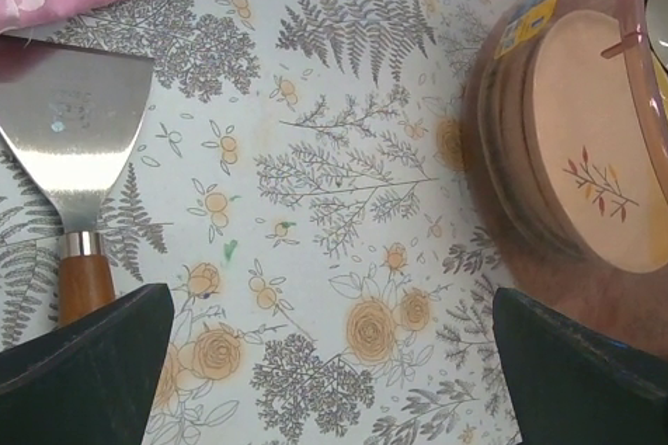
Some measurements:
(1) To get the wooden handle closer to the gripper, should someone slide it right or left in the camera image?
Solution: right
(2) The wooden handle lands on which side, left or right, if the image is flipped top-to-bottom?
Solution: left
